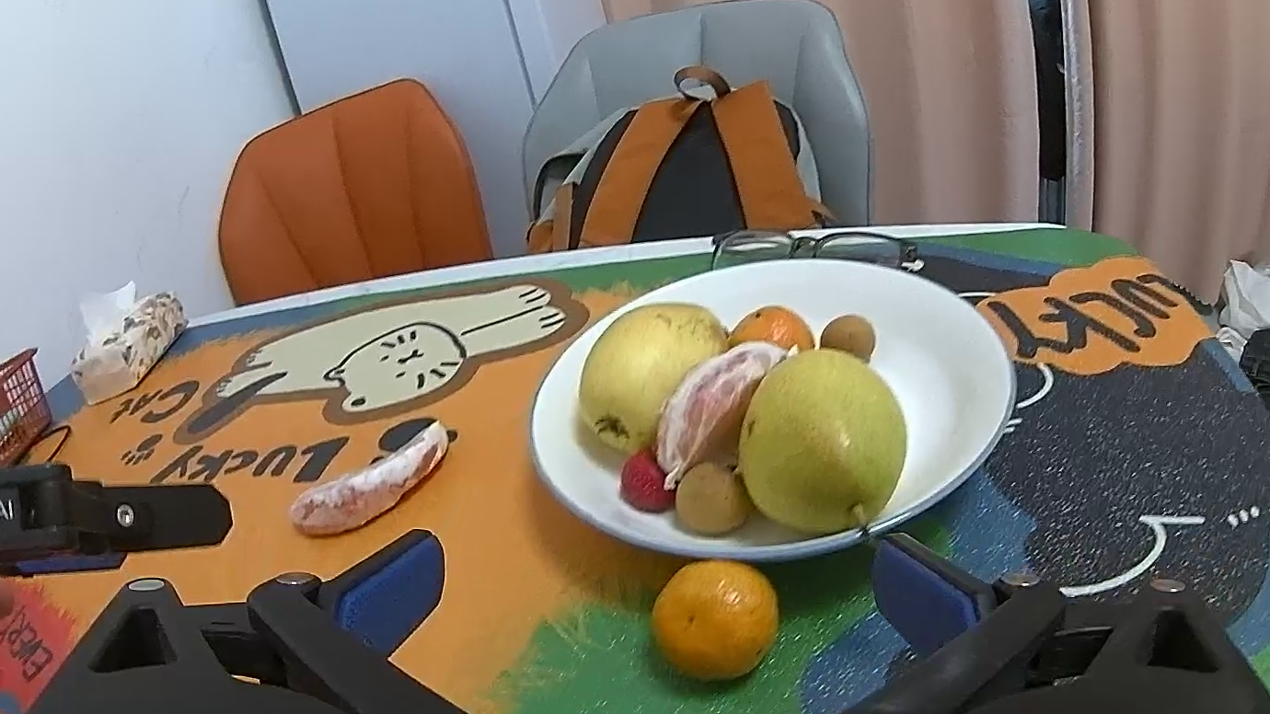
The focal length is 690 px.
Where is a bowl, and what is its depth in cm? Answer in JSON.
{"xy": [958, 355], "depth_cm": 28.4}
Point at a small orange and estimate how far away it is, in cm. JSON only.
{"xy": [714, 617], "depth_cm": 19.5}
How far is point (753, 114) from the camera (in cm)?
72.3
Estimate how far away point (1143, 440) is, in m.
0.25
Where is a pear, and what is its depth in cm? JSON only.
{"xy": [822, 440], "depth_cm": 21.3}
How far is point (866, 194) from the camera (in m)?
0.72
